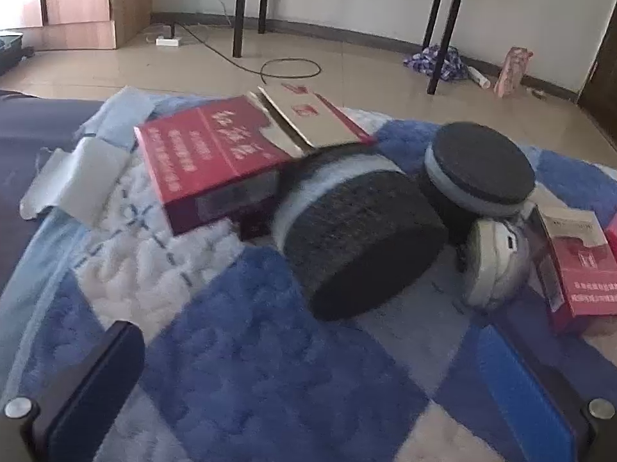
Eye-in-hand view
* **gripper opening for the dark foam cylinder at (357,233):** 5.9 centimeters
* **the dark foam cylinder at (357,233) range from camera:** 13.8 centimeters
